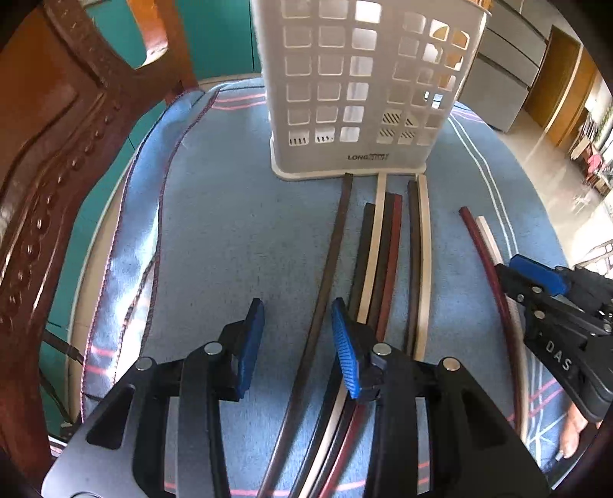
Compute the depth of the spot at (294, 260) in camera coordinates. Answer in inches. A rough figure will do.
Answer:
6 inches
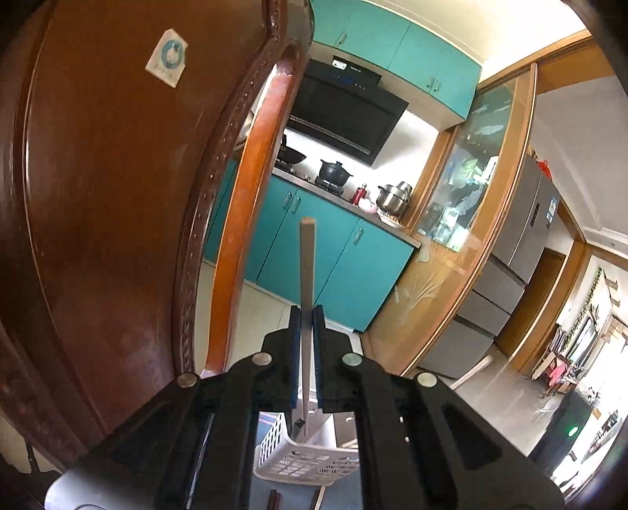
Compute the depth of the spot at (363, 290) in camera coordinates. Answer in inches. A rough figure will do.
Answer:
62 inches
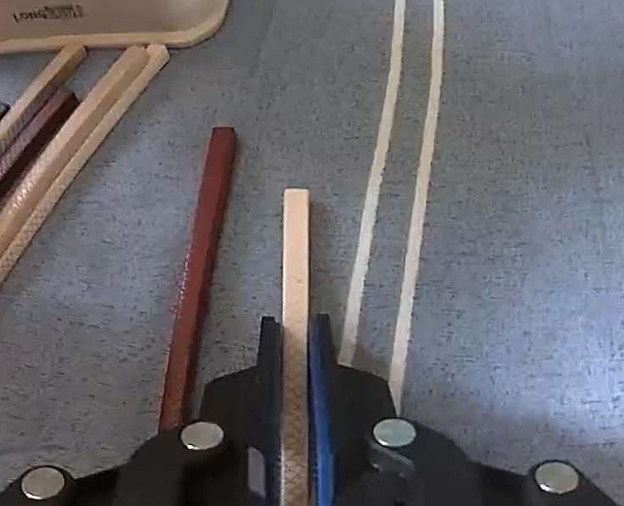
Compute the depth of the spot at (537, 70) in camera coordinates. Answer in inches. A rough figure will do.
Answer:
6 inches
